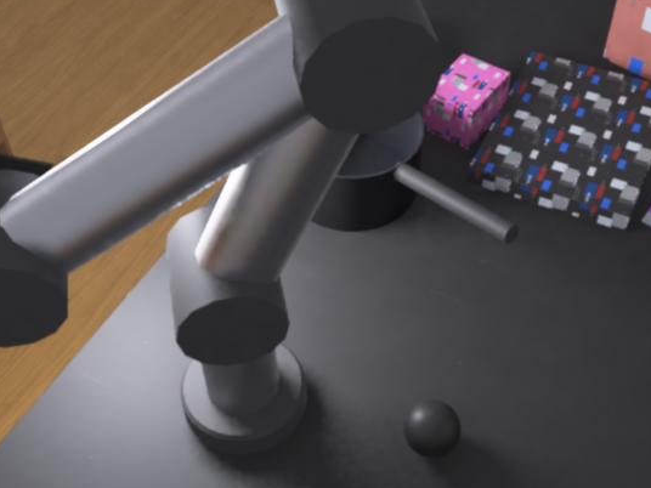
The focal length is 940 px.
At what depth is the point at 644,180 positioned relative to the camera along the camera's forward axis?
118.0 centimetres

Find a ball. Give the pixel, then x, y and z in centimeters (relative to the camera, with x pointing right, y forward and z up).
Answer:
(431,429), at (10.1, 90.4, -17.7)

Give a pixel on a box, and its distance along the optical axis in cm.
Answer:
[466,101], 119.3 cm

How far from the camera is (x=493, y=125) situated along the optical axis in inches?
47.94

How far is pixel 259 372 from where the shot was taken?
0.896 m

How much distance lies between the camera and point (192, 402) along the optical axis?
3.115 ft

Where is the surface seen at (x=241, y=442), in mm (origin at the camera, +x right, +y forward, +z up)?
(-83, 926, -195)

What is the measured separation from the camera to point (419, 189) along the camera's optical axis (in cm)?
105.5

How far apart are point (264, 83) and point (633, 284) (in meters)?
0.605

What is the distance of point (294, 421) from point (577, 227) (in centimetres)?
42.9

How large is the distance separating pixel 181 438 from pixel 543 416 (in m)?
0.371

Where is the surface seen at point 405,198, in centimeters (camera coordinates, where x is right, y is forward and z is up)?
(9.5, 113.4, 5.5)

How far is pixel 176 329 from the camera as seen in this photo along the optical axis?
79.5 cm

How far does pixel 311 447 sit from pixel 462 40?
2.269 ft

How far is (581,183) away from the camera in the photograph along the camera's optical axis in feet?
3.760

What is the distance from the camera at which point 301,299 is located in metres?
1.075
